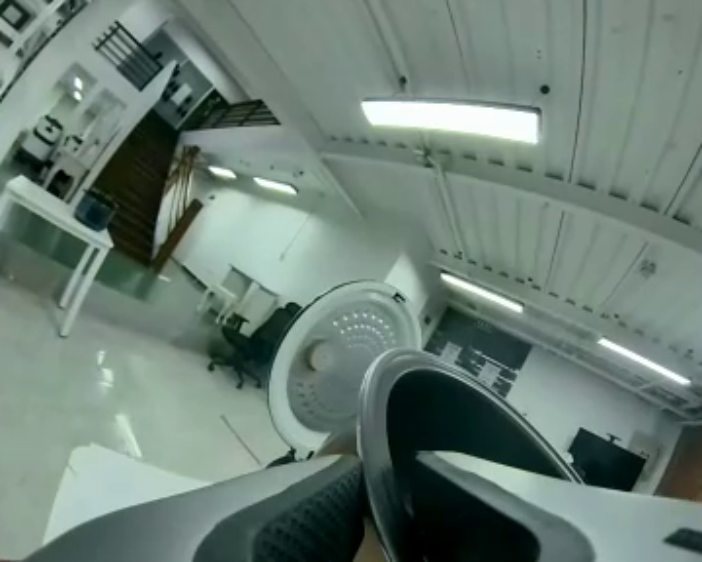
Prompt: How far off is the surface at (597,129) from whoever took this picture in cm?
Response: about 133 cm

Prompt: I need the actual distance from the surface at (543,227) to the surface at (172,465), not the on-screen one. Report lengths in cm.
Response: about 336 cm

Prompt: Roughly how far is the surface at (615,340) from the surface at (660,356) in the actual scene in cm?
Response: about 69 cm

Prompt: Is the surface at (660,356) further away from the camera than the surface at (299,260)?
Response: no

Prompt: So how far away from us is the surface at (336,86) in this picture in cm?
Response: about 249 cm

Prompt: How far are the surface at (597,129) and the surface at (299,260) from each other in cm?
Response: about 384 cm

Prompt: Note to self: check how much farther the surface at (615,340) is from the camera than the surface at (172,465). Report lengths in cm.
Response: about 125 cm

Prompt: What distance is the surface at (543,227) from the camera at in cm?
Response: about 242 cm

